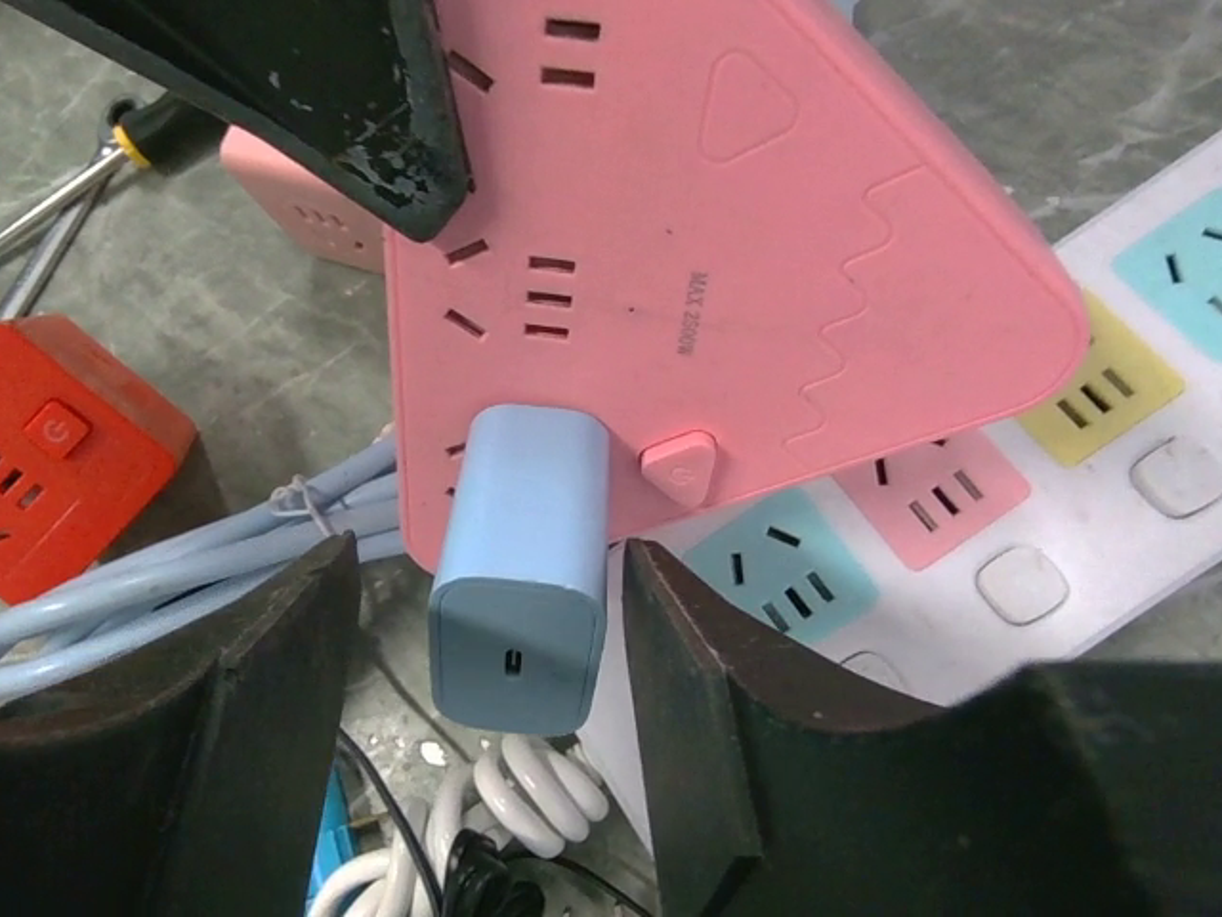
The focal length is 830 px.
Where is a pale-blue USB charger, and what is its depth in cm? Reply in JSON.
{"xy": [518, 575], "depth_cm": 12.1}
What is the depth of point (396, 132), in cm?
11.6
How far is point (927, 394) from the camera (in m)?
0.138
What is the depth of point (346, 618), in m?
0.137
